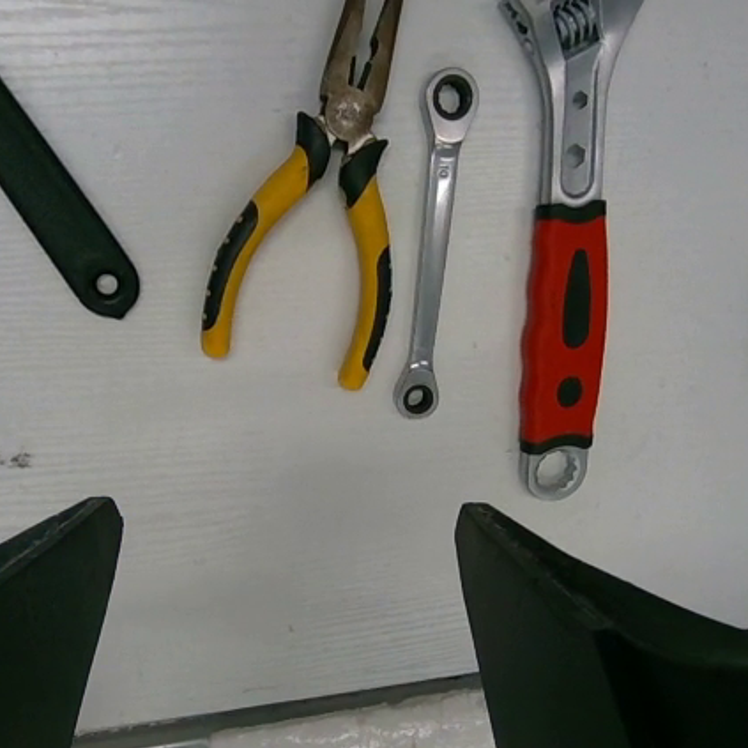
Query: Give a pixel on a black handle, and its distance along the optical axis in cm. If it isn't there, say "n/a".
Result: (20,160), 23.8 centimeters
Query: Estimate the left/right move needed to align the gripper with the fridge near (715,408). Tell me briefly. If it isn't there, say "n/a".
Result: n/a
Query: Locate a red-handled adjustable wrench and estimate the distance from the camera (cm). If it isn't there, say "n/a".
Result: (564,283), 28.3 centimeters
